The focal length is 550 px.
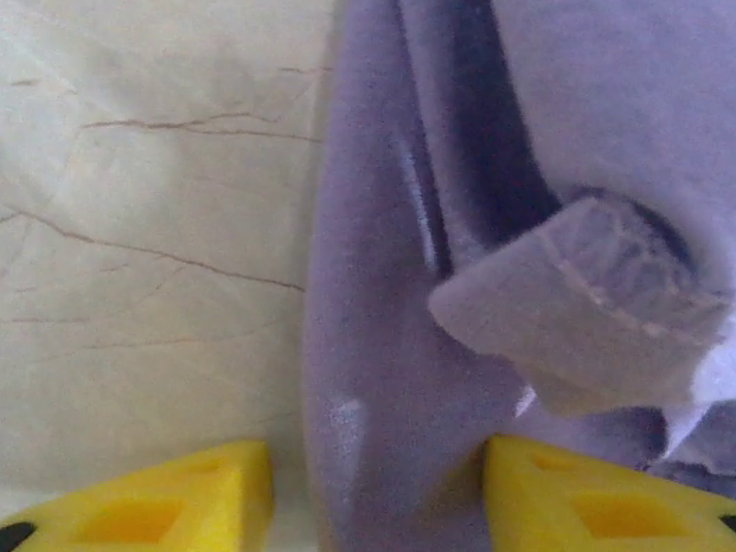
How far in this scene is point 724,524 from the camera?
0.205 feet

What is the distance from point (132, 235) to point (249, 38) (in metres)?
0.03

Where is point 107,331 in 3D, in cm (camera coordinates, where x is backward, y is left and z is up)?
(-7.9, 3.8, -0.8)

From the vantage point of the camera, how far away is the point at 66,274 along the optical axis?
0.249 ft

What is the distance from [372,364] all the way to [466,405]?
0.057 feet

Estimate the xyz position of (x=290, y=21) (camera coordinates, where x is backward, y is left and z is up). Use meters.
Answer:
(-0.076, 0.011, 0.036)

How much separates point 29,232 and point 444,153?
59mm

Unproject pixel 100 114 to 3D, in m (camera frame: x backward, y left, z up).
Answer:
(-0.072, 0.036, 0.022)

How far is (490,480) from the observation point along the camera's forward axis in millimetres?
86

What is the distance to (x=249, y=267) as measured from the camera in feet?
0.27

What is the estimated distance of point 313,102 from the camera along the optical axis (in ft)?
0.26

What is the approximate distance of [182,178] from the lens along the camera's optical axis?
0.252 feet

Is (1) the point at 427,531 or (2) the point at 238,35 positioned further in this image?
(1) the point at 427,531

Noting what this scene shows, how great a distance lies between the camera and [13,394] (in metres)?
0.08

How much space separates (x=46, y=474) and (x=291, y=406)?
37mm

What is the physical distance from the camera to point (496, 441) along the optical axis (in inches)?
3.41

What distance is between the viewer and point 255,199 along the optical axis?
0.08 meters

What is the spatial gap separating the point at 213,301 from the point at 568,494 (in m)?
0.06

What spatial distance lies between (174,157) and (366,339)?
0.125ft
